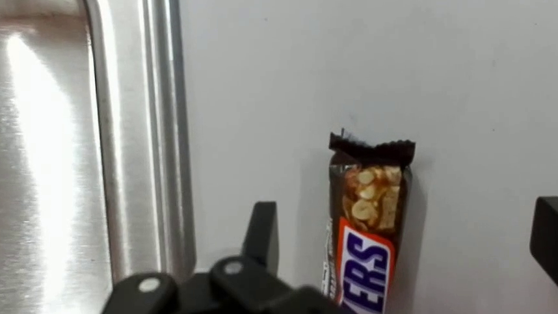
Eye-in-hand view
The distance from the camera to the bar at (368,222) is one hundred seventy-six millimetres.
From the lens, point (17,124) is about three hundred three millimetres away.
Looking at point (176,83) and point (20,66), the one further back is point (20,66).
When point (94,189) and point (449,11) are compared by distance to the camera, the closer is point (449,11).
The depth of point (253,69) is one hundred ninety-four millimetres.
